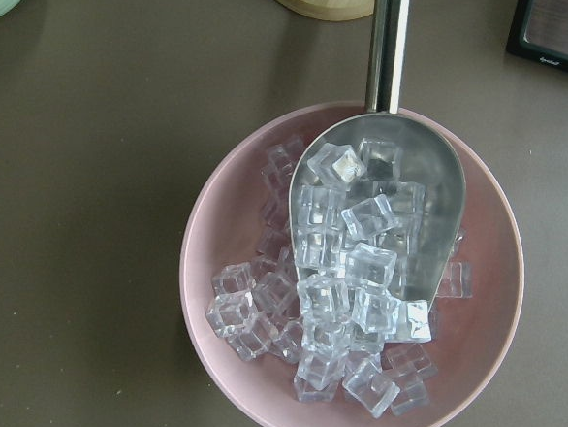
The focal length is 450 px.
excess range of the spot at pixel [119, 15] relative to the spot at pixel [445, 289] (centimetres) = 4.8
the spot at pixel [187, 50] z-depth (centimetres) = 35.3
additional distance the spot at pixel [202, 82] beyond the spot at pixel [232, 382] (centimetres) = 9.3
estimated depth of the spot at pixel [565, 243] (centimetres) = 36.6
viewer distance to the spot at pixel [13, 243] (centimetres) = 33.8
